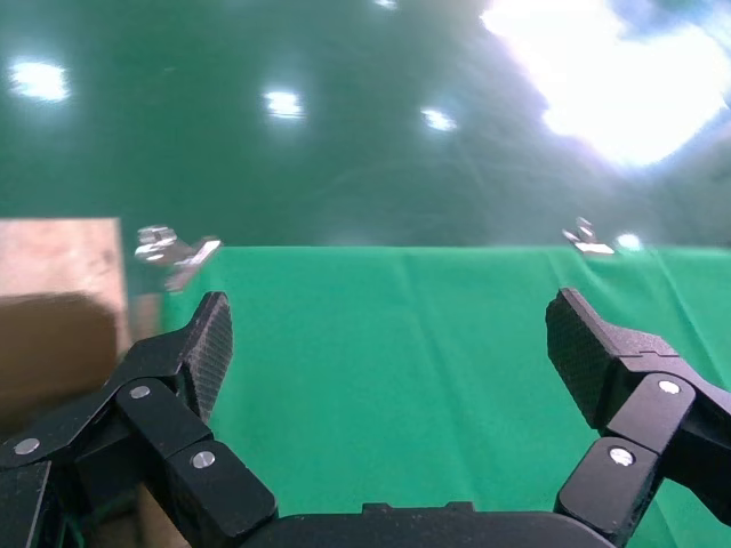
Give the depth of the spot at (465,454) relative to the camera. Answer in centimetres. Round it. ~53 cm
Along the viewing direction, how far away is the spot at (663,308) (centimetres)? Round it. ~76 cm
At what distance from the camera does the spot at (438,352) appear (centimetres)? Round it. ~56 cm
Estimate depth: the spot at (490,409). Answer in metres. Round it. ~0.56 m
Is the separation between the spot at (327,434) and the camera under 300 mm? No
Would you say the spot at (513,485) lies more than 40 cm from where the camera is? Yes
